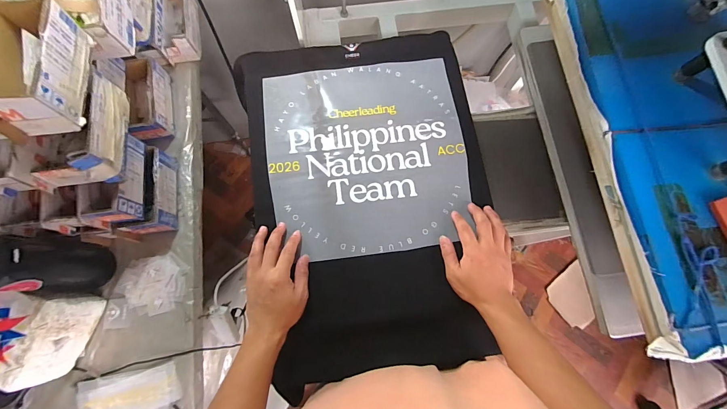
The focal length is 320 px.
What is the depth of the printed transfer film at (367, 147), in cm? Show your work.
Opposite edges: (268, 172), (465, 147)
Real span ≈ 36.2 cm
Span in the image = sqrt((465 - 268)^2 + (172 - 147)^2) = 199 px
Depth = focal length * real span / span in the image = 320 * 36.2 / 199 = 58.2 cm
